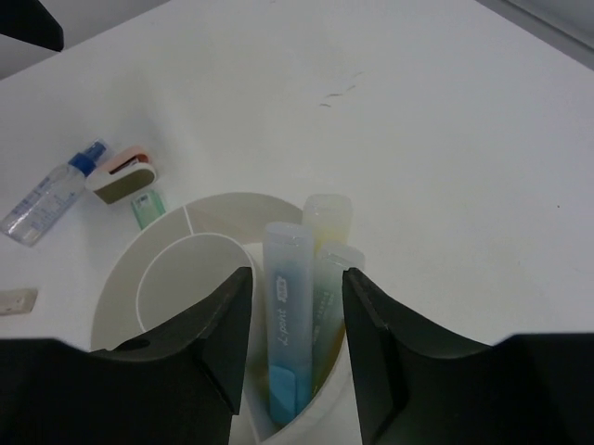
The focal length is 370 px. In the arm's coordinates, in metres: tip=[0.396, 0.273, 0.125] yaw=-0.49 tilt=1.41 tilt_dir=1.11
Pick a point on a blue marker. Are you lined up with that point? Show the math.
Blue marker: pixel (290, 243)
Going straight down, the gripper lands at: (303, 293)
Gap right in the image ≈ -0.003 m
Gap up in the image ≈ 0.016 m
Image right, in the arm's axes = (cos(yaw), sin(yaw)) = (cos(-0.49), sin(-0.49)) = (0.882, -0.471)
Image up, in the arm's axes = (-sin(yaw), cos(yaw)) = (0.471, 0.882)
Move = gap right × image right + gap up × image up = -0.003 × (0.882, -0.471) + 0.016 × (0.471, 0.882) = (0.005, 0.016) m
Target = tip + move = (0.396, 0.273) + (0.005, 0.016) = (0.401, 0.289) m
Distance to move = √(0.005² + 0.016²) = 0.017 m
Lined up (within 0.02 m)? 0.017 < 0.02, so yes
